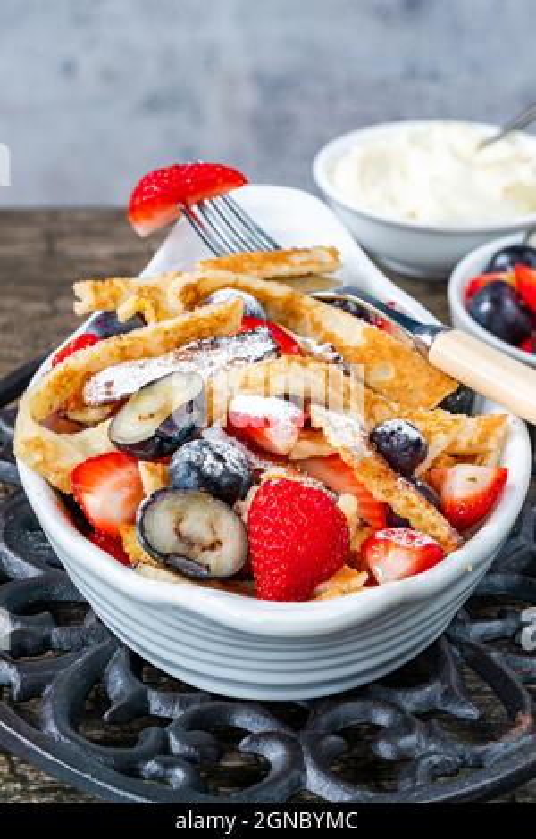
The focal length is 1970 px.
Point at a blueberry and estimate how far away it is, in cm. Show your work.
Pixel: (211, 470)
Edges: (172, 459), (252, 481)
Apparent span = sqrt((252 - 172)^2 + (481 - 459)^2) = 83 px
Actual span: about 1.9 cm
Distance from the camera = focal length * actual span / apparent span = 1970 * 1.9 / 83 = 45.1 cm
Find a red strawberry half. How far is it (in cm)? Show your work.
Pixel: (295, 539)
Edges: (292, 598), (297, 481)
Apparent span = sqrt((297 - 292)^2 + (598 - 481)^2) = 117 px
Actual span: about 2.7 cm
Distance from the camera = focal length * actual span / apparent span = 1970 * 2.7 / 117 = 45.5 cm
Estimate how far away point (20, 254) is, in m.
0.75
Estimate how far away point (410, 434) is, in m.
0.48
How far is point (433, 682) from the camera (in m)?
0.48
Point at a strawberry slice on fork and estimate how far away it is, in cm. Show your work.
Pixel: (177, 191)
Edges: (127, 213), (236, 170)
Apparent span = sqrt((236 - 127)^2 + (213 - 170)^2) = 117 px
Actual span: about 3.5 cm
Distance from the camera = focal length * actual span / apparent span = 1970 * 3.5 / 117 = 58.9 cm
